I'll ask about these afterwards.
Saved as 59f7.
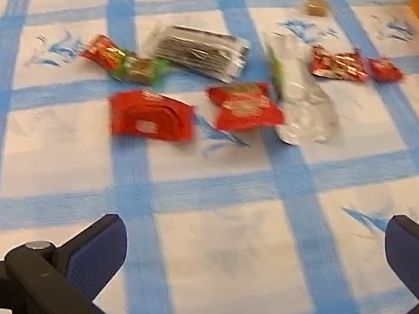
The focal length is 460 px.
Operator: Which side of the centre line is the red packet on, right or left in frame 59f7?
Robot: left
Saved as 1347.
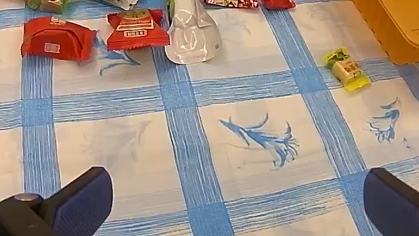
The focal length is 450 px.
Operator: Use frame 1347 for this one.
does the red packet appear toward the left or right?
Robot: left
